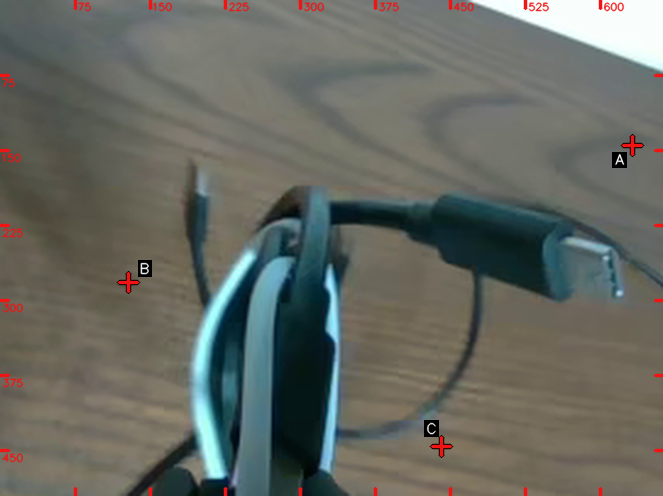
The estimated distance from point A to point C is 28.8 cm.
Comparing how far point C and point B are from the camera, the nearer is point B.
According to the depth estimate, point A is 59.4 cm from the camera.
